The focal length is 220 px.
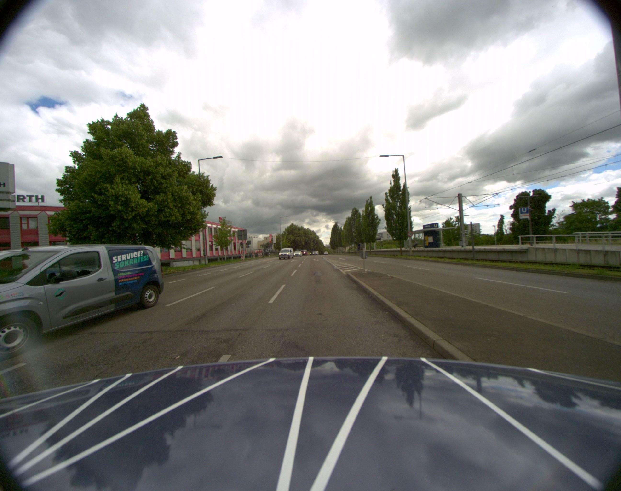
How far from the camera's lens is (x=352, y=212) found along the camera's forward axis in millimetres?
48263

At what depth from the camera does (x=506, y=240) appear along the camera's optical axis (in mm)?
55891

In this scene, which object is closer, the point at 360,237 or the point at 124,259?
the point at 124,259

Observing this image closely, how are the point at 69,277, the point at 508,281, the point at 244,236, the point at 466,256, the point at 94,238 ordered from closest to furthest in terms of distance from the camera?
the point at 69,277 < the point at 508,281 < the point at 94,238 < the point at 466,256 < the point at 244,236

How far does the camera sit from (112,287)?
4.97m

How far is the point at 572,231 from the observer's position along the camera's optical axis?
27238 mm

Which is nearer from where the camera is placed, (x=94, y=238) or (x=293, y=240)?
(x=94, y=238)

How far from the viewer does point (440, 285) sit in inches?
337

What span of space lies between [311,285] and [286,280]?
2081 mm

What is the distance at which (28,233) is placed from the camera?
24.7 metres

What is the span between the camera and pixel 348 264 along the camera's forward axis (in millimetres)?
19183

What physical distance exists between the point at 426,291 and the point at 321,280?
494 cm

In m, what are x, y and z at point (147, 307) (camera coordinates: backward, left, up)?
(-6.04, 4.55, -1.64)

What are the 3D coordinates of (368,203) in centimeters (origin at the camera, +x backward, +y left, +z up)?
(-3654, -954, 739)

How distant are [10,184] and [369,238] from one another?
3749cm

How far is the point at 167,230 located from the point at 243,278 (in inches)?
322

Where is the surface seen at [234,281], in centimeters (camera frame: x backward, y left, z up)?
(-1153, 408, -176)

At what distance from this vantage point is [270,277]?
41.9 ft

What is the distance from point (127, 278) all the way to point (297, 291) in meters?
5.08

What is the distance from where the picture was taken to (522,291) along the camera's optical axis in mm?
6967

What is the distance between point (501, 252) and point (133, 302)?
82.9 ft

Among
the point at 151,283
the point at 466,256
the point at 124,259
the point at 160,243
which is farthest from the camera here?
the point at 466,256

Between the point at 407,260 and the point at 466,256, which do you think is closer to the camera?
the point at 407,260
